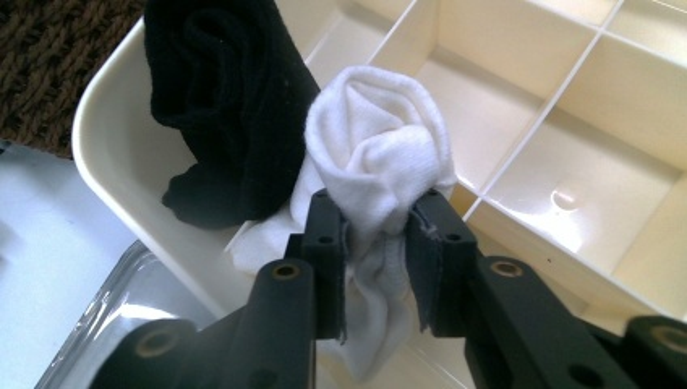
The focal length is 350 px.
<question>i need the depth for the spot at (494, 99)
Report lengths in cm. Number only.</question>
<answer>15.7</answer>
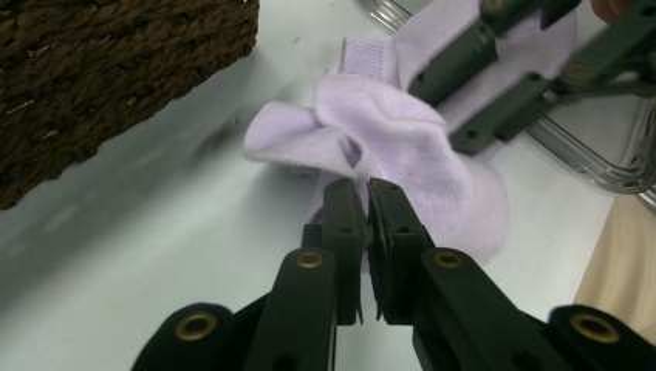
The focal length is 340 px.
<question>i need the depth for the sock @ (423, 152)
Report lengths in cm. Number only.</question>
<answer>10.4</answer>
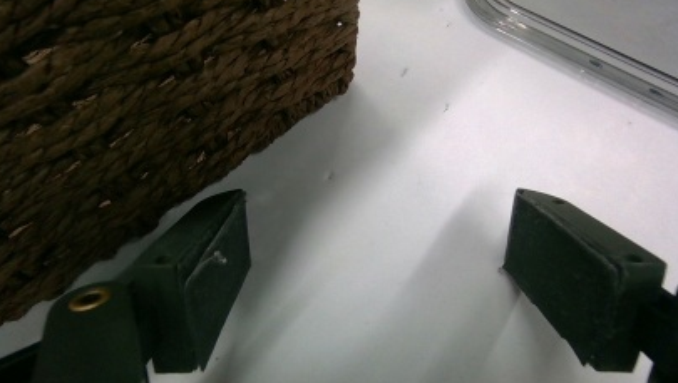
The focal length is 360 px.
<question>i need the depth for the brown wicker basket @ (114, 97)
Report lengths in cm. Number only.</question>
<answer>7.5</answer>
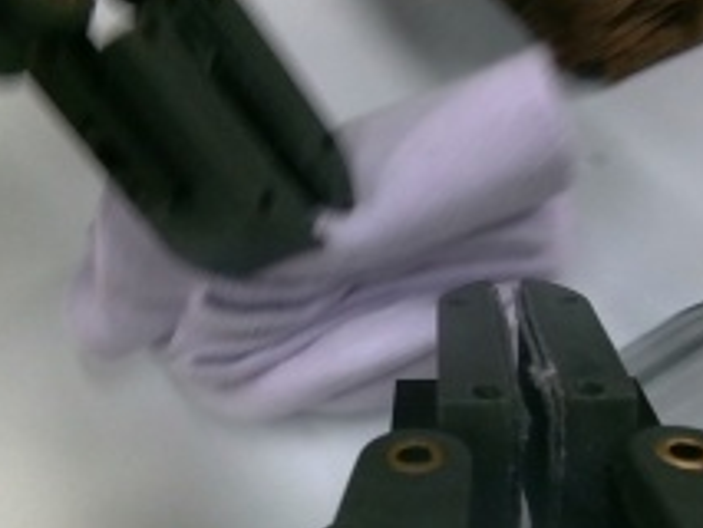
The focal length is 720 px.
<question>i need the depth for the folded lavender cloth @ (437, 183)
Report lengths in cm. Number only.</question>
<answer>10.5</answer>
